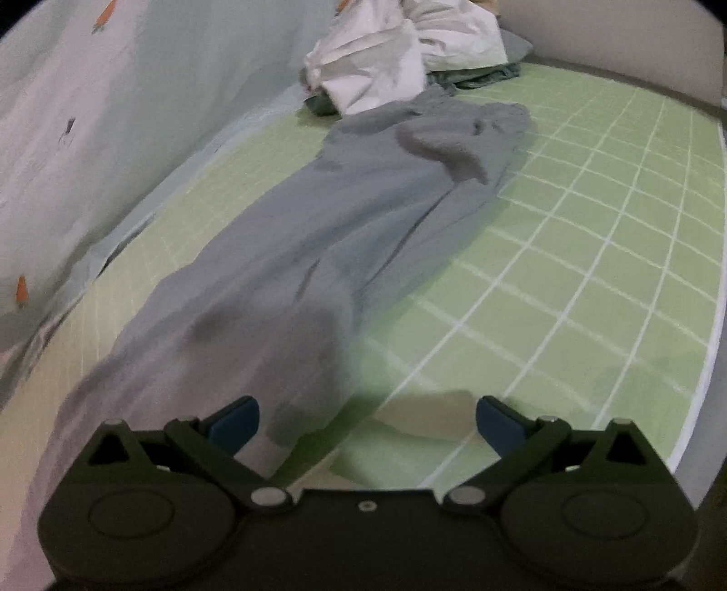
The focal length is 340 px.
What distance is there between the spot at 490,457 and the spot at 300,49? Use mm.
Answer: 772 millimeters
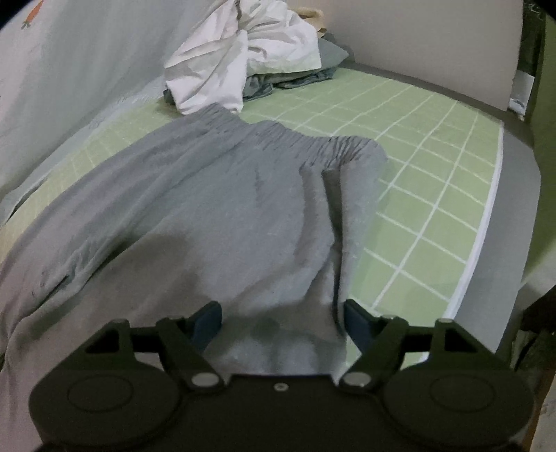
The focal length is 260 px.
What distance is there between the spot at 101,175 and the spot at 466,196? Use mm.
Answer: 444 millimeters
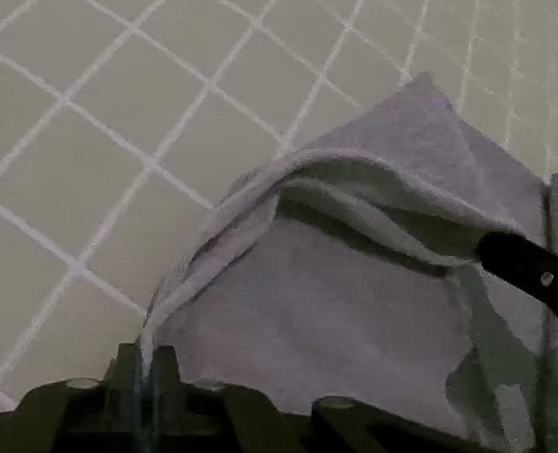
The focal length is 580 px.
What distance is there between the spot at 114,228 and the spot at 86,146? Use mm.
Answer: 32 millimeters
